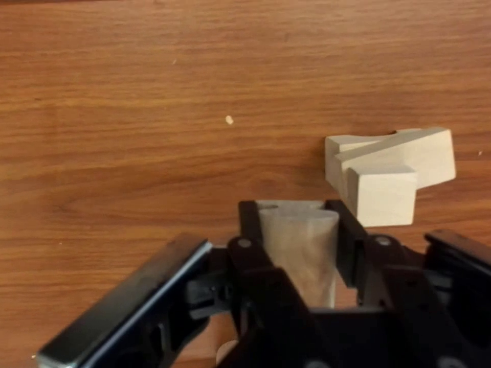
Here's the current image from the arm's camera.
the block located at x=381, y=184 width (millimeters) = 32
the block located at x=381, y=184 depth estimate (millimeters) = 187
